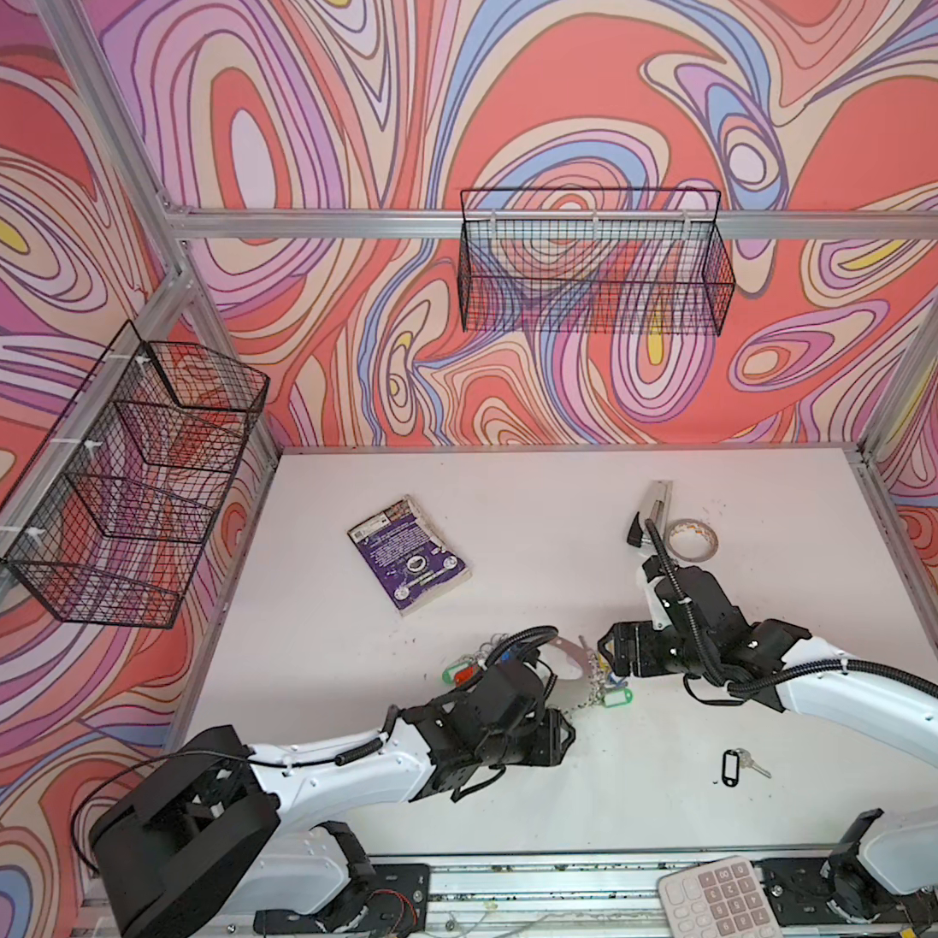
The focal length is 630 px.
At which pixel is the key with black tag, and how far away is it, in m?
(733, 760), 0.856 m
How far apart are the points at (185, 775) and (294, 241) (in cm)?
79.8
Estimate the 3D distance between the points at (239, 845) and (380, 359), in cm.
87.2
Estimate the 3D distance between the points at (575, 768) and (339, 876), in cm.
33.9
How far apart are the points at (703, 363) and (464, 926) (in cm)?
94.4
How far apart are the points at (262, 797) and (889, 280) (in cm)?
111.7
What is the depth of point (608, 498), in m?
1.16
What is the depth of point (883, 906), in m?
0.66
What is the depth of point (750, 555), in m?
1.09
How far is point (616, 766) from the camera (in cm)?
85.5
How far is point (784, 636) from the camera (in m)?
0.62
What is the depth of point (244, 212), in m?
0.92
